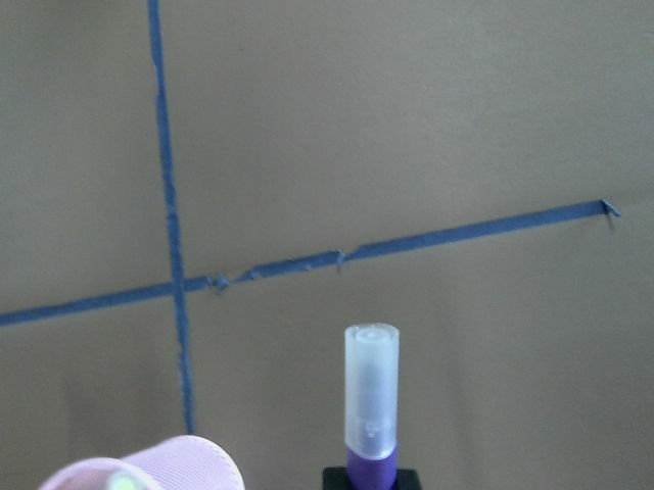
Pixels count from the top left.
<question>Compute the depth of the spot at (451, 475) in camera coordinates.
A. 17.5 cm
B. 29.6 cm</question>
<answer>B</answer>
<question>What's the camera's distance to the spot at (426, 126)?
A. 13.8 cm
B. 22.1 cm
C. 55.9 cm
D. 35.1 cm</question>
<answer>D</answer>
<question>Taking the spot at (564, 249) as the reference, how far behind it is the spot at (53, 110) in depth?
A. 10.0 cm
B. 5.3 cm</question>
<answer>A</answer>
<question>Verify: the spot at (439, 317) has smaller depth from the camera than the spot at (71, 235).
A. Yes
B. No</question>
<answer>A</answer>
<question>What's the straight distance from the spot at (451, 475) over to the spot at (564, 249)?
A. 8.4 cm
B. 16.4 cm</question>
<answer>B</answer>
